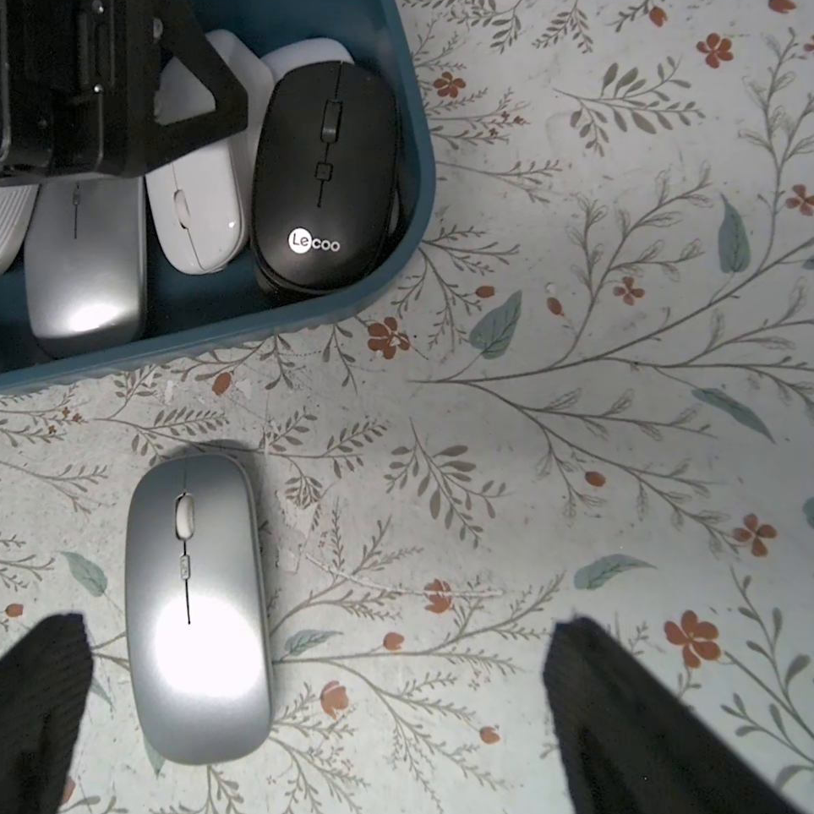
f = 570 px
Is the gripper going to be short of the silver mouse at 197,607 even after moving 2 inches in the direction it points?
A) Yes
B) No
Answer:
A
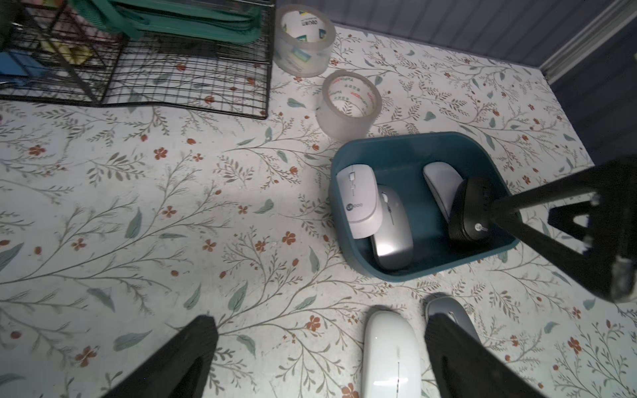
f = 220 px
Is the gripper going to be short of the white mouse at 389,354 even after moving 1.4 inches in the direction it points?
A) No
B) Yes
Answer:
B
